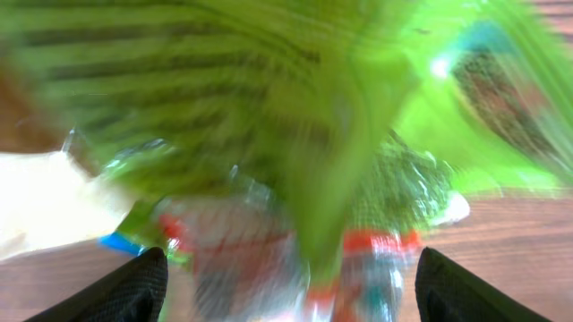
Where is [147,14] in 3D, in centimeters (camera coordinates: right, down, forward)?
(-6.0, -6.3, 12.2)

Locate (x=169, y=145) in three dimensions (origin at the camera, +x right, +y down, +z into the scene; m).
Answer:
(-0.066, -0.009, 0.162)

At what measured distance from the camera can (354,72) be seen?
138 millimetres

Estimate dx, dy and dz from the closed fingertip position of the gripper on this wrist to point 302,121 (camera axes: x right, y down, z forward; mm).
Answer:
(9, -55, 57)

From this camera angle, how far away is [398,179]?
0.177 meters

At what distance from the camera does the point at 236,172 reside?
170 millimetres

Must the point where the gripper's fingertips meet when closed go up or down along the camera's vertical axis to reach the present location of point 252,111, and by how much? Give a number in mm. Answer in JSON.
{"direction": "up", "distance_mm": 60}

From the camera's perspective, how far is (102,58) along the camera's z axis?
0.133 meters

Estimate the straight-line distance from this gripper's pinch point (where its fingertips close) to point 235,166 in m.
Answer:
0.085

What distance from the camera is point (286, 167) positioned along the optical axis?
0.167m

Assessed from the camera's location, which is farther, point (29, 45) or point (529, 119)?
point (529, 119)

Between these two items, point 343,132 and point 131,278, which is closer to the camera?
point 131,278

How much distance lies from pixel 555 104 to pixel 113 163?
24.4 centimetres

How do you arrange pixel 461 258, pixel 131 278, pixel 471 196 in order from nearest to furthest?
pixel 131 278 < pixel 471 196 < pixel 461 258

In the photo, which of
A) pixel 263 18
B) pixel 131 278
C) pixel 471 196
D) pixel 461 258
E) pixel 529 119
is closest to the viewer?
pixel 131 278

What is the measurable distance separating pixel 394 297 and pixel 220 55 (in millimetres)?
243

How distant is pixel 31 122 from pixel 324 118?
15.6 cm

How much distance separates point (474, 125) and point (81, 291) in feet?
0.591

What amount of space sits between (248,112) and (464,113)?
113 mm

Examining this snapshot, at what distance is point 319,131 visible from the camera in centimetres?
15.5

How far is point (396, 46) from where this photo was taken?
0.131 meters

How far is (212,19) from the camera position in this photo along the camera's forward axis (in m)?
0.124

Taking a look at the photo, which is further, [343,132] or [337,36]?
[343,132]

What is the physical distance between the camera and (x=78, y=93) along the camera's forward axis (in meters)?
0.144

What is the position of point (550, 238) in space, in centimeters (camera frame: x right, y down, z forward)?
(19.4, 5.7, 21.3)

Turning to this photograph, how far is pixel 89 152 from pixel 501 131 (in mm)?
232

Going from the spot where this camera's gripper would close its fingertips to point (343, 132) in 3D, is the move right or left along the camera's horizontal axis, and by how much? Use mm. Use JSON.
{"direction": "right", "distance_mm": 30}
